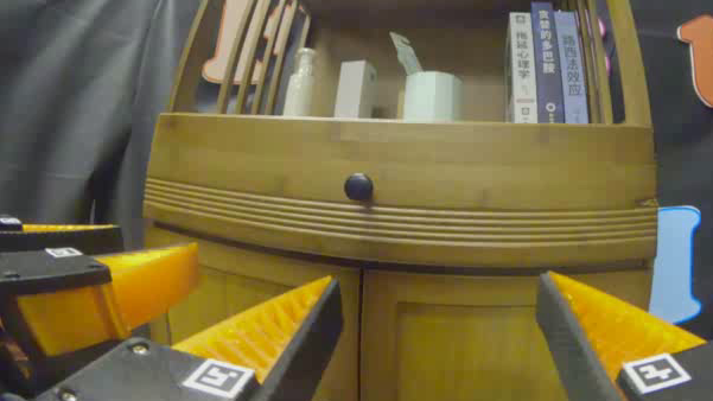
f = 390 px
(1) Find out if the point at (491, 249) is farther than 6.9 inches from the camera
Answer yes or no.
Solution: Yes.
(2) Find out if the point at (248, 172) is farther than 7 inches from the camera
Answer yes or no.
Solution: Yes.
(3) Find out if the point at (249, 148) is farther than 30 inches from the camera
Answer yes or no.
Solution: No.
(4) Find out if the point at (417, 328) is farther than 20 inches from the camera
Answer yes or no.
Solution: No.
(5) Find out if the point at (230, 156) is farther than 30 inches from the camera
Answer yes or no.
Solution: No.
(6) Find out if the point at (473, 311) is farther than 6 inches from the camera
Answer yes or no.
Solution: Yes.
